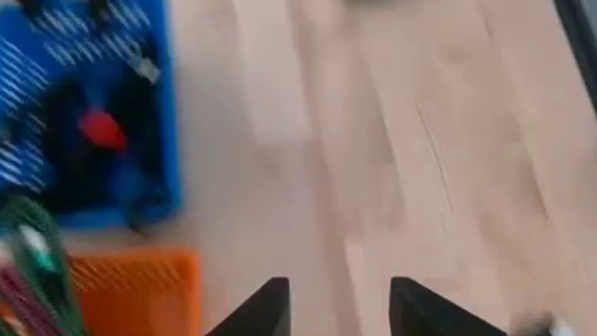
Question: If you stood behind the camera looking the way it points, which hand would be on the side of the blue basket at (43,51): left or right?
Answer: left

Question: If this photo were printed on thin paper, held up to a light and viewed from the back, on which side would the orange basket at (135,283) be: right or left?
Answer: right

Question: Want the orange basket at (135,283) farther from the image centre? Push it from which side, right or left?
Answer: right

